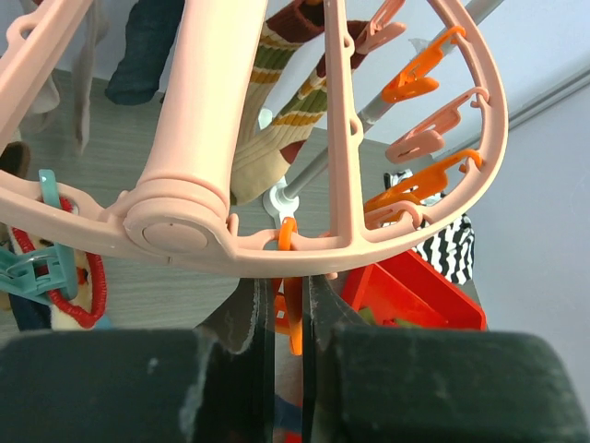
* **the orange clip at <410, 83> forward separation from the fingertips along the approach axis:** 14.9 centimetres
* **L/R offset from the jaws to the orange clip at <410, 83>:** 8.3 centimetres right
